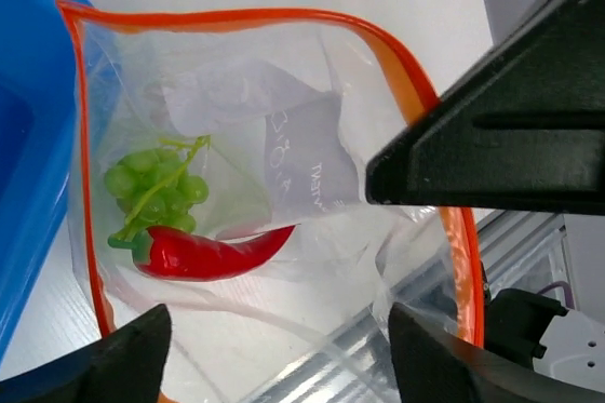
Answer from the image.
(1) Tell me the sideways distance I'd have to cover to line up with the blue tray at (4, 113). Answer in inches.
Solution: left by 7.5 inches
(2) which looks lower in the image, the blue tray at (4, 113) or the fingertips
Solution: the fingertips
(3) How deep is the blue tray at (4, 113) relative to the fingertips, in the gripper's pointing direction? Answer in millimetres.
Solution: 182 millimetres
